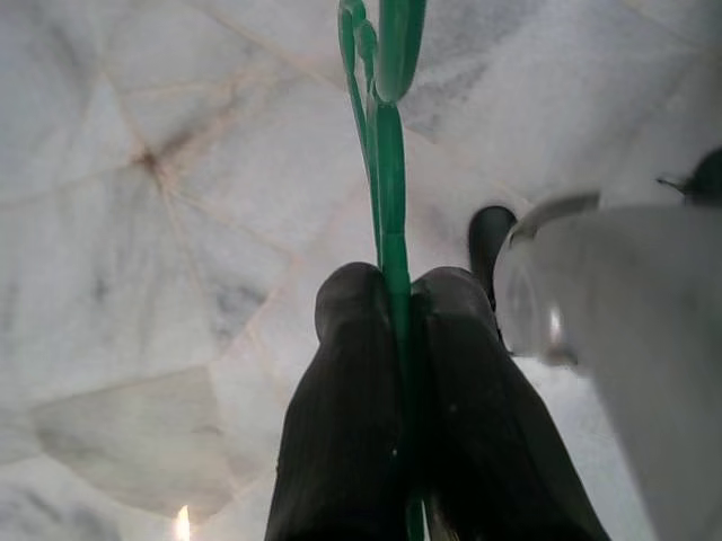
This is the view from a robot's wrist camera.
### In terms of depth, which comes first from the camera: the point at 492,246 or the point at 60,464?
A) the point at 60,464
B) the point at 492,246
B

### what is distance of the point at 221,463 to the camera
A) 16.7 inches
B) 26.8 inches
B

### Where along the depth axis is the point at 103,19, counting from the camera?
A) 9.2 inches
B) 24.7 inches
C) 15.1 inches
B

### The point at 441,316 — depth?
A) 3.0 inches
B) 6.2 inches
A

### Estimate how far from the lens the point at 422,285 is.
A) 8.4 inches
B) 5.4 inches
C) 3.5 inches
C

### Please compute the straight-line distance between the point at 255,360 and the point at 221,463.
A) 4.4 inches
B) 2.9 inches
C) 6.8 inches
C

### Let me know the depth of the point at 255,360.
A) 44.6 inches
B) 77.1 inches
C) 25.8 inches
C

